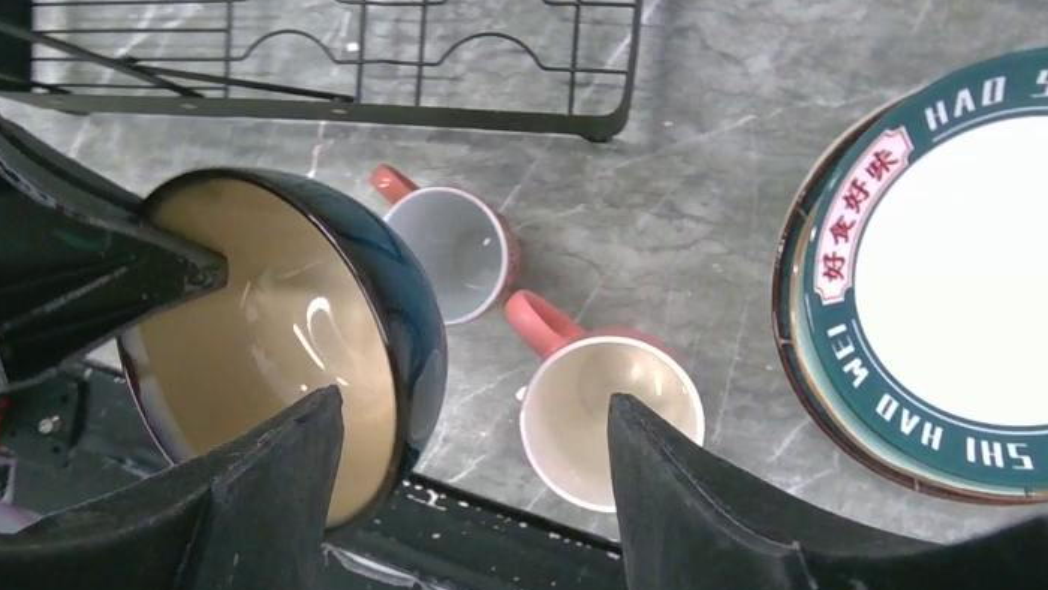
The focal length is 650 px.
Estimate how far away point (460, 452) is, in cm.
42.0
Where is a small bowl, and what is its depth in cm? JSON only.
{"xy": [319, 319], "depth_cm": 23.0}
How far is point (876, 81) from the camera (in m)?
0.35
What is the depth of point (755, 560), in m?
0.06
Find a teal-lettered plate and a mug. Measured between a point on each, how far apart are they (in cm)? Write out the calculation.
Teal-lettered plate: pixel (954, 286), depth ≈ 31.6 cm
Mug: pixel (602, 361), depth ≈ 32.7 cm
Gap across the image ≈ 17.5 cm
Depth gap = 32.7 - 31.6 = 1.1 cm
Total distance = sqrt(gap across the image^2 + depth gap^2) = sqrt(17.5^2 + 1.1^2) = 17.5 cm
